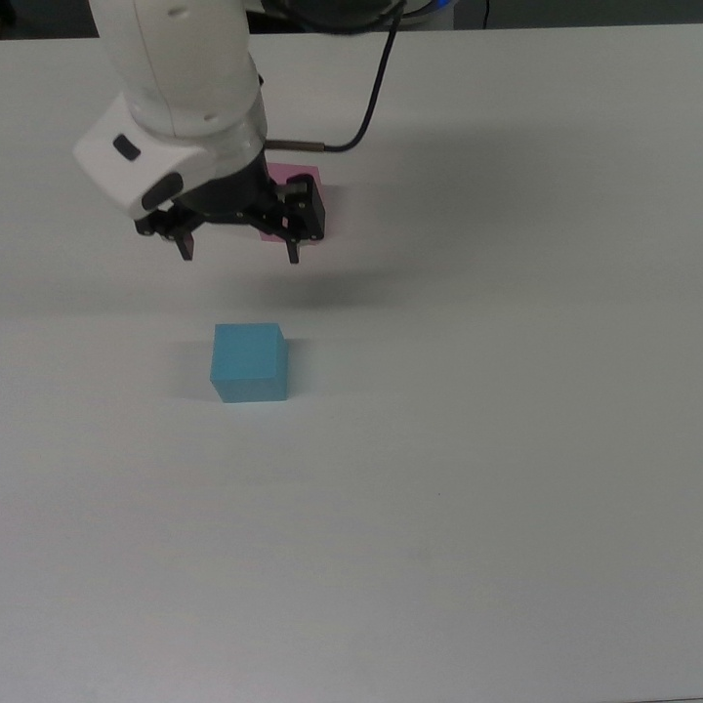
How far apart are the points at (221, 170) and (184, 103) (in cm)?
6.9
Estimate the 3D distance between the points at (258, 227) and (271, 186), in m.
0.038
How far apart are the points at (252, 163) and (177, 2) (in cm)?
17.0
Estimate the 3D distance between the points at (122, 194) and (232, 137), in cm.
8.1
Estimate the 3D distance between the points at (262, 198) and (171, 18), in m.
0.217
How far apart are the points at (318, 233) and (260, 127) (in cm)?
14.1
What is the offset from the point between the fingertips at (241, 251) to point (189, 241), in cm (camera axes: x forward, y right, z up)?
-1.5, -4.2, 0.7
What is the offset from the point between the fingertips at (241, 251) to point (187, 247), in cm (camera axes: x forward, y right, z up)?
-1.9, -4.2, 0.1
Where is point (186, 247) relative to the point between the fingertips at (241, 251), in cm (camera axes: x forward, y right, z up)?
-2.5, -4.2, 0.1
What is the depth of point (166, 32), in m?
0.480
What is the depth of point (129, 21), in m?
0.474
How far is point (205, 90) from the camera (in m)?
0.525
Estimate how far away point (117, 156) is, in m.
0.574
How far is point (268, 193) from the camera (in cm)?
68.1
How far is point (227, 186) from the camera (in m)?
0.627
